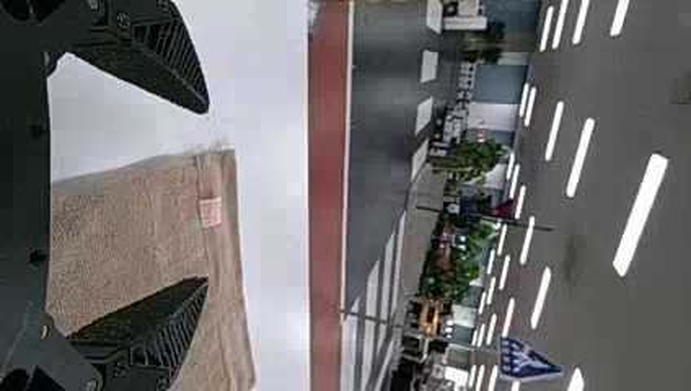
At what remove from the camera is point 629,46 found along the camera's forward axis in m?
4.36

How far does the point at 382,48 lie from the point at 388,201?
7.171ft

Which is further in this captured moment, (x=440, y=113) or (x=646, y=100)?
(x=440, y=113)

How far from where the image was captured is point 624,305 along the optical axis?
3442 mm

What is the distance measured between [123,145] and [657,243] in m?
4.06

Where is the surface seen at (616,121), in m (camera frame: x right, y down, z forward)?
(3.417, -0.918, 4.401)

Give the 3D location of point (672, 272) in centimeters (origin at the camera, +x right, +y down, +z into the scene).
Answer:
(261.2, 63.1, 279.7)

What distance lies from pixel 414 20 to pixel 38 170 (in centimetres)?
561.9

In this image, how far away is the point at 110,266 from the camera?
0.25 metres

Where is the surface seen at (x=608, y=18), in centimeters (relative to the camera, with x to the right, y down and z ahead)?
(398.9, -266.4, 529.8)

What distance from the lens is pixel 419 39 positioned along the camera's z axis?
5.55 metres

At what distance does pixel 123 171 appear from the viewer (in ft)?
0.83

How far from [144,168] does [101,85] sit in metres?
0.07

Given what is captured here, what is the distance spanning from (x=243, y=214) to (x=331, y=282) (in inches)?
122.32

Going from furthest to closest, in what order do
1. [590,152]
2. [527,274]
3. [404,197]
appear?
[527,274], [404,197], [590,152]

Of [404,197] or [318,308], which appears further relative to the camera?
[404,197]

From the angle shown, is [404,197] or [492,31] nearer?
[404,197]

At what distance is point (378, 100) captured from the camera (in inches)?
155.71

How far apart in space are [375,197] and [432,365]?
259.49 inches

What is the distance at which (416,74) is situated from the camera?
5.69 m

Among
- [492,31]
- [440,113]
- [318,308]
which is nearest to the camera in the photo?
[318,308]

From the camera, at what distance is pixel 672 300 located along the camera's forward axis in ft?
9.01

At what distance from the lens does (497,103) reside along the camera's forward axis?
12362 millimetres
